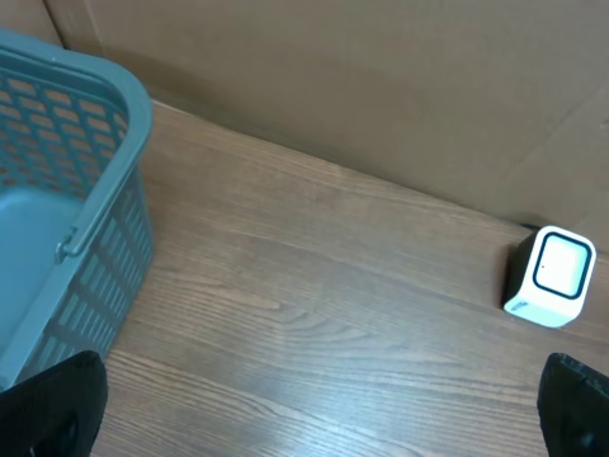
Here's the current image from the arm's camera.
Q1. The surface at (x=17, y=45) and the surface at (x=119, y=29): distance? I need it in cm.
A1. Just about 29.9 cm.

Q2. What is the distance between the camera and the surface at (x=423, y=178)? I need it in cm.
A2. About 66.8 cm from the camera.

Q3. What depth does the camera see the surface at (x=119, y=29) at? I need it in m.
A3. The depth is 0.626 m.

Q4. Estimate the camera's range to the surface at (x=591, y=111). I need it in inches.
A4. It's about 18.5 in away.

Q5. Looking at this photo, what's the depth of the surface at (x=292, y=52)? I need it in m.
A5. The camera is 0.550 m from the surface at (x=292, y=52).

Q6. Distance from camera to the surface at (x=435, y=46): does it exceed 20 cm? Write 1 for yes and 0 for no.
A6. 1

